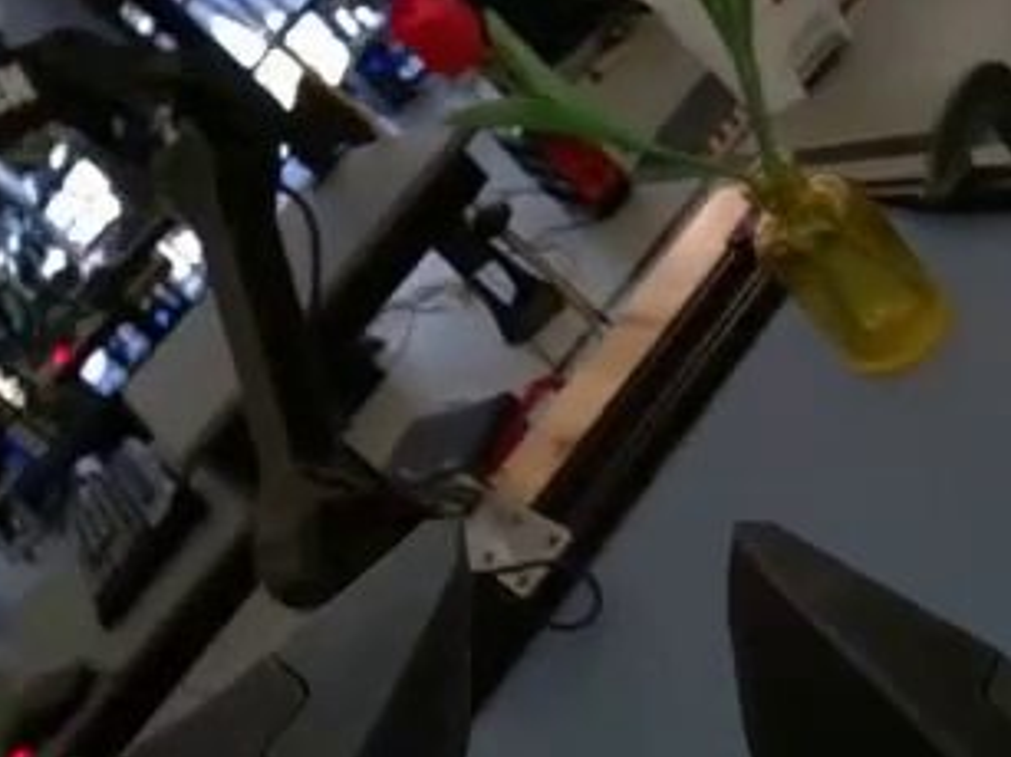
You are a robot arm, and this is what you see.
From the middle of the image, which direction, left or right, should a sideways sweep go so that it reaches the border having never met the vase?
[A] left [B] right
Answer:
[A]
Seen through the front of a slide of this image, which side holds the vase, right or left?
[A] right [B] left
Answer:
[A]
